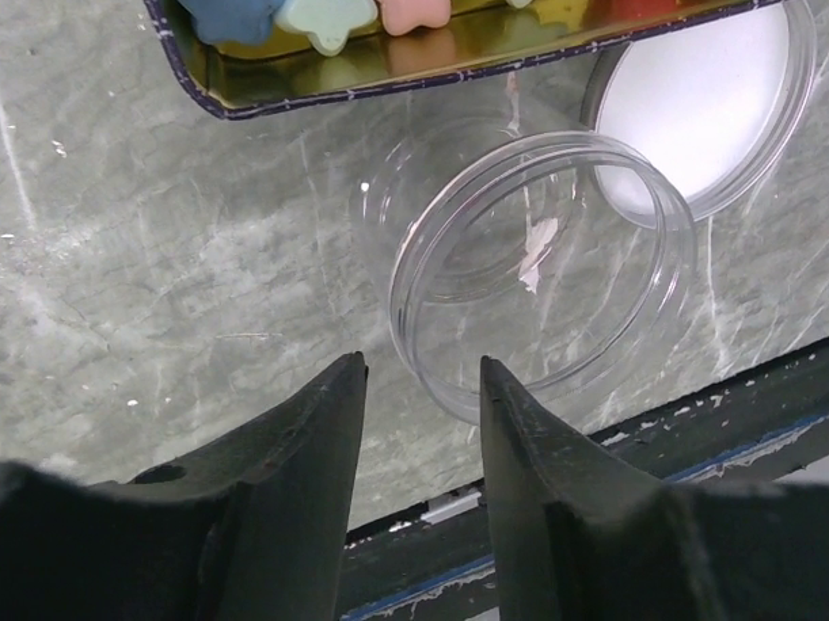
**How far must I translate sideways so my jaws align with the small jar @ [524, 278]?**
4 cm right

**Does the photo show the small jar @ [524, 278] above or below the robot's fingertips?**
above

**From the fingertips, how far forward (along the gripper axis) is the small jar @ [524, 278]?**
7 cm

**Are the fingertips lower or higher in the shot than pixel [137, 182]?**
lower

